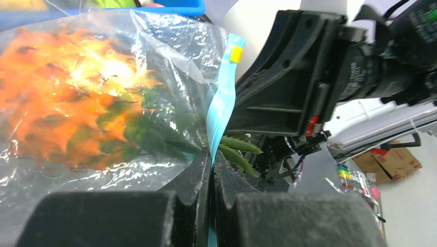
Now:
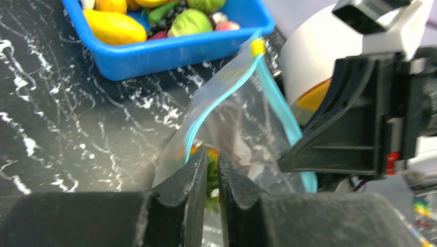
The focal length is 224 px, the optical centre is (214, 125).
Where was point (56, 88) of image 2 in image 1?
out of view
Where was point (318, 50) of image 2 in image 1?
[252, 29]
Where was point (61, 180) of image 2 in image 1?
out of view
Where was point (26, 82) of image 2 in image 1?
out of view
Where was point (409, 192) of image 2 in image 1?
[334, 161]
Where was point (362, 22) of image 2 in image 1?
out of view
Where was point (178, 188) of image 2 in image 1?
on the gripper
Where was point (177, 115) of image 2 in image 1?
hidden
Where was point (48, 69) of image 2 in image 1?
out of view
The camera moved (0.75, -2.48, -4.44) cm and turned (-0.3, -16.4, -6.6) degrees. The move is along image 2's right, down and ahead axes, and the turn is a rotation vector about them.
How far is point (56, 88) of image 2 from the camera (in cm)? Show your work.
In image 1: out of view, so can't triangulate
Depth by eye: about 37.2 cm
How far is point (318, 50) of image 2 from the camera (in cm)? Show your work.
In image 1: (252, 29)
Lens distortion: small
Corrected for the turn = (252, 29) rotated by (0.3, 16.4, 6.6) degrees = (336, 27)
Shift in y = 27 - 50 = -23 px
Pixels from centre = 27 - 125 = -98 px
Depth = (focal length * move down - pixels from centre * move ahead) / shift = (224 * (-2.48) - (-98) * (-4.44)) / (-23) = (-555.52 - 435.12) / (-23) = -990.64 / (-23) = 43.1 cm
